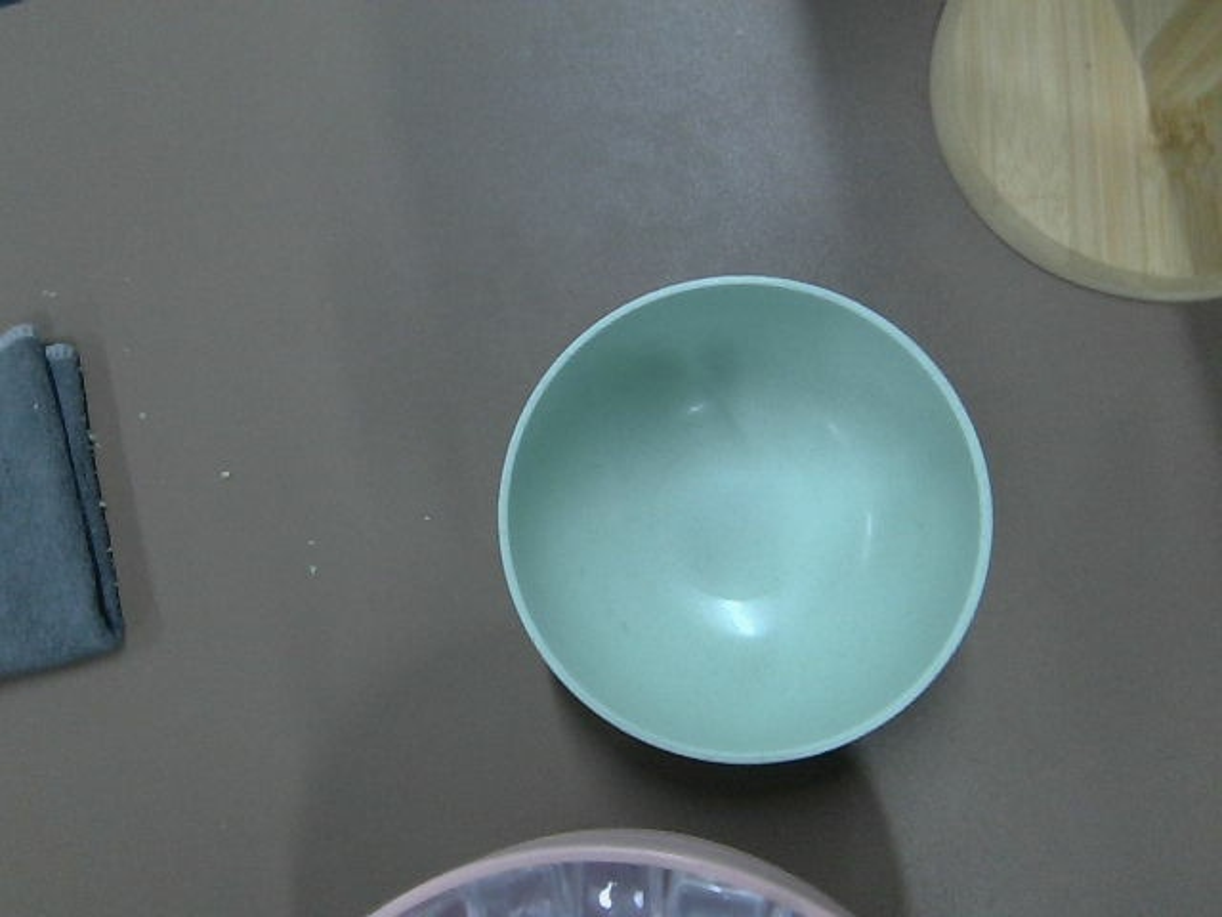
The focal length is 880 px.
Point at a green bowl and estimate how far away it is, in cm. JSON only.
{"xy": [749, 507], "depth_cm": 29.5}
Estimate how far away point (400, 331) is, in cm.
32.5
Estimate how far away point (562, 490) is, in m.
0.277
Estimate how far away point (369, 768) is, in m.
0.310
